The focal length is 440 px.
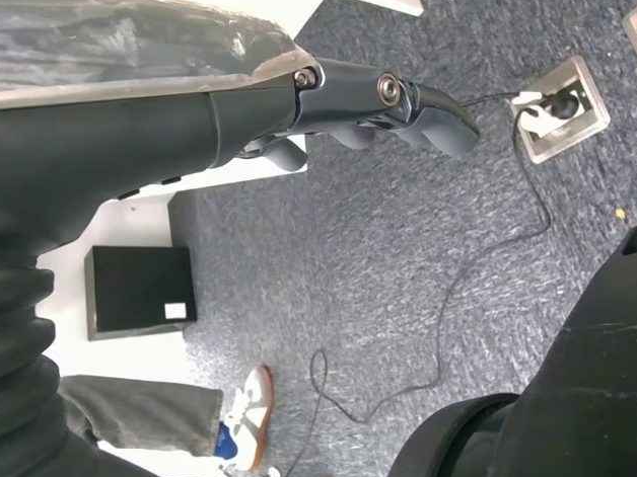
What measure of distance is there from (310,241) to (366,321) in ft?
0.971

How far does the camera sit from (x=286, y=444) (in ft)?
4.035

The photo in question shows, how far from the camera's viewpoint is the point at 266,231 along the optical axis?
1391 mm

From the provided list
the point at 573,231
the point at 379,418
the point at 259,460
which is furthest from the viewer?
the point at 259,460

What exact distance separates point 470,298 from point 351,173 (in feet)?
1.442

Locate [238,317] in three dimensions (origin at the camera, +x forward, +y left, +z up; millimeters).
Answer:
(1509, 268, -269)

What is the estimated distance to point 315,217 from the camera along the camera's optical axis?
118.1 cm

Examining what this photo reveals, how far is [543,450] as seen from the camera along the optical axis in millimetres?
87

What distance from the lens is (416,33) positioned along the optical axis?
3.010 ft

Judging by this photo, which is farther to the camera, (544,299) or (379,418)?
(379,418)

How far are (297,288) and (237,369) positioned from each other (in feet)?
1.488

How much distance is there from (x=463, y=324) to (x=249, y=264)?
0.843 meters

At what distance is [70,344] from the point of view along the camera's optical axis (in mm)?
1673

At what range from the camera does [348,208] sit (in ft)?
3.519

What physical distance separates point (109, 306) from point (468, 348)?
4.531ft

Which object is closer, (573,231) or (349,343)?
(573,231)

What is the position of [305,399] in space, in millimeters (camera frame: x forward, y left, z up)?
(1174, 33, -430)

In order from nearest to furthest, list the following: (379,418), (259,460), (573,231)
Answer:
1. (573,231)
2. (379,418)
3. (259,460)

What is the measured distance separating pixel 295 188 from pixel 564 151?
0.762 meters

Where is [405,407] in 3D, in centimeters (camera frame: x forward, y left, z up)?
(89.4, -17.9, -34.9)

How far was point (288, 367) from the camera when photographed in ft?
4.095

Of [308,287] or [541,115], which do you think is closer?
[541,115]

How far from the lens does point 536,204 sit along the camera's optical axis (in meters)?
0.689
